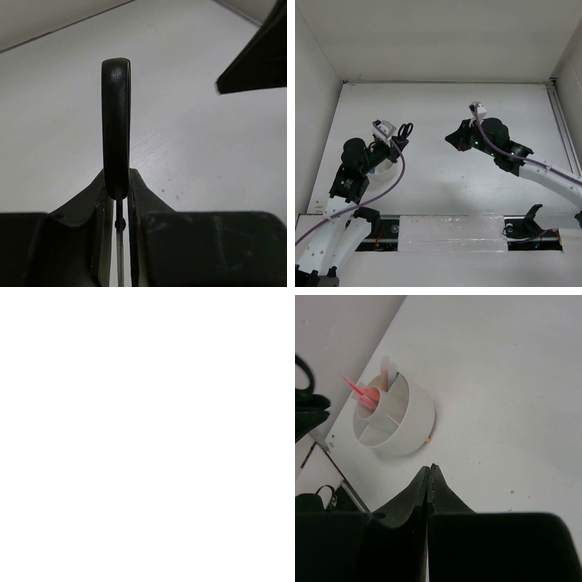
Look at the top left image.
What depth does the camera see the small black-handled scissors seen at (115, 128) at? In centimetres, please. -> 9.7cm
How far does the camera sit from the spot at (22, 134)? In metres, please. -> 0.429m
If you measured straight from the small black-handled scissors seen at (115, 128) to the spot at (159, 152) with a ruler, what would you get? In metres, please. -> 0.348m
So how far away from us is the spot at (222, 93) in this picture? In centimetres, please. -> 21.7cm
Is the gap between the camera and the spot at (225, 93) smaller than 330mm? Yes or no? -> yes
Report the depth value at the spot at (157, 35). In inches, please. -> 25.0in
